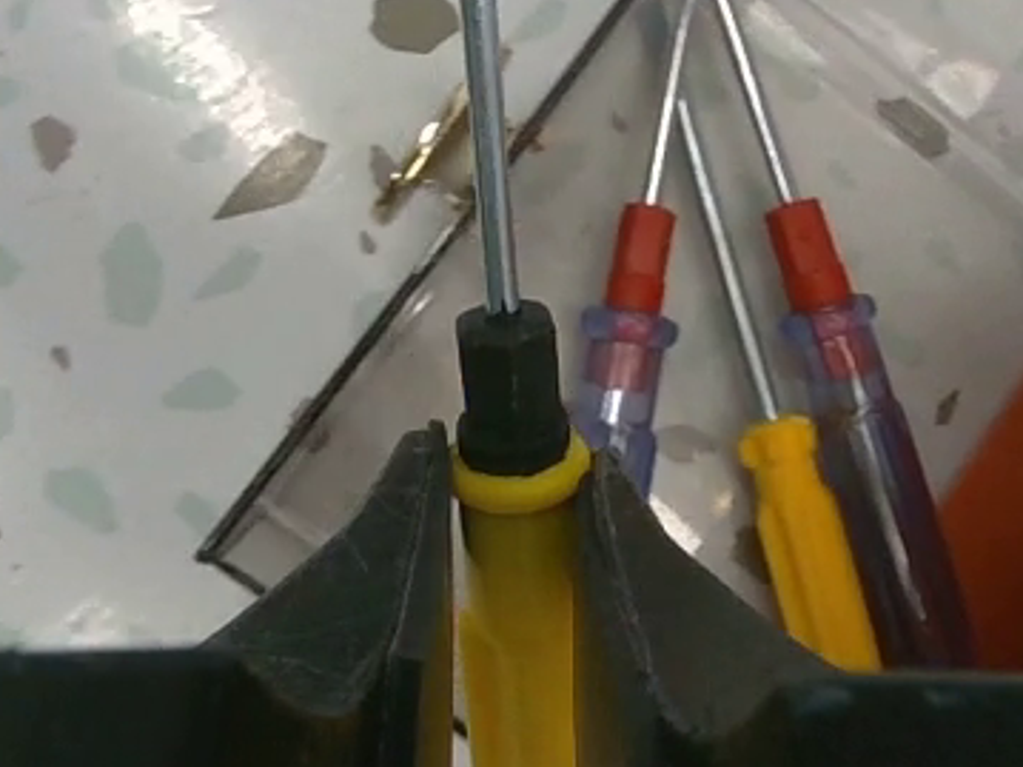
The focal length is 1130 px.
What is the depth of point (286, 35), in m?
0.24
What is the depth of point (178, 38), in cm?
23.4
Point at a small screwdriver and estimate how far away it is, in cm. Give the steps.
Position in the image: (520, 454)
Edges: (457, 428), (571, 429)
Size in the image = √((571 - 457)² + (429 - 428)²) = 114 px
True size ≈ 1.4 cm
Depth = focal length × true size / size in the image = 1130 × 1.4 / 114 = 13.9 cm
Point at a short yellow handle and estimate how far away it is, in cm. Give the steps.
Position in the image: (799, 517)
Edges: (768, 560), (845, 538)
Size in the image = √((845 - 768)² + (560 - 538)²) = 80 px
True size ≈ 1.6 cm
Depth = focal length × true size / size in the image = 1130 × 1.6 / 80 = 22.6 cm
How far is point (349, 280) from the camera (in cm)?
23.8
